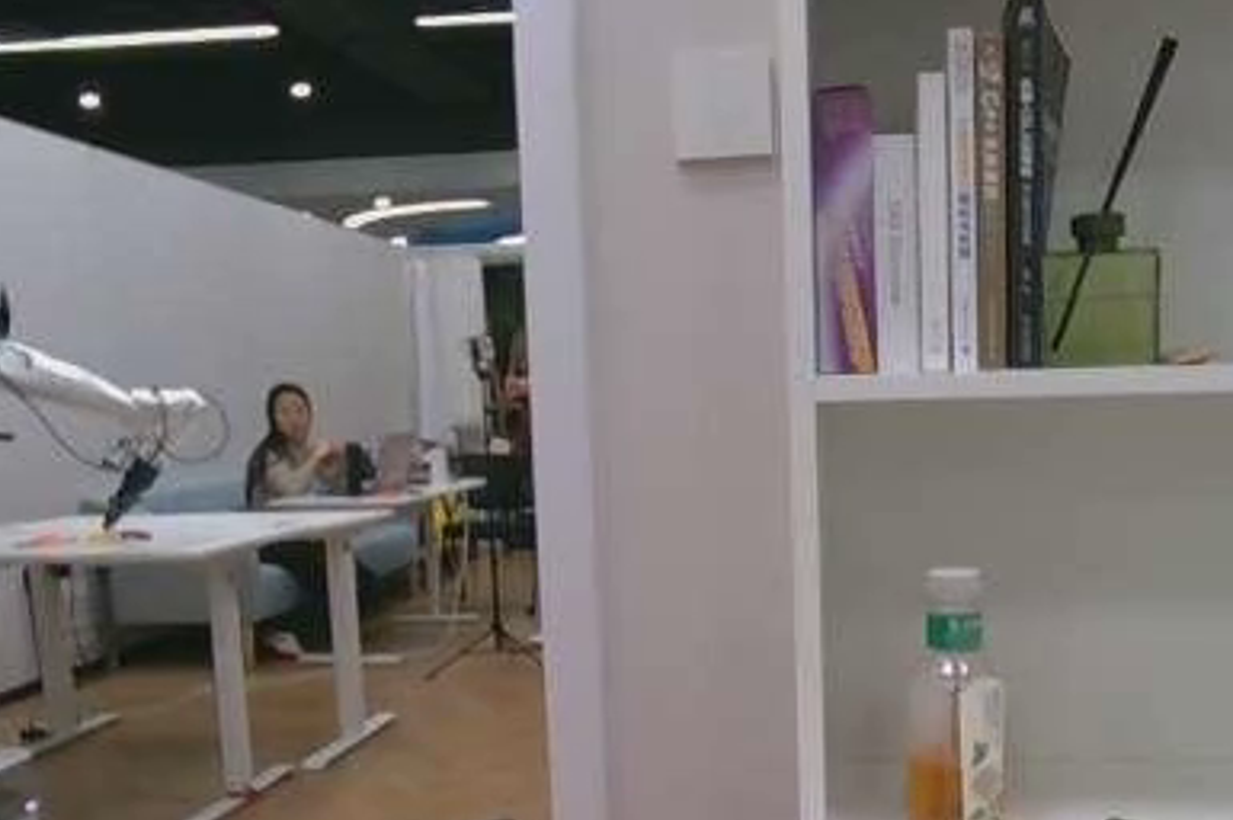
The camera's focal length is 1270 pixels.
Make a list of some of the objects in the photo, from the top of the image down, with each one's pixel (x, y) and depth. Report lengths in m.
book: [962, 43], 0.867 m
book: [930, 88], 0.873 m
book: [843, 116], 0.886 m
book: [991, 123], 0.872 m
book: [895, 155], 0.885 m
green glass bottle: [1116, 321], 0.941 m

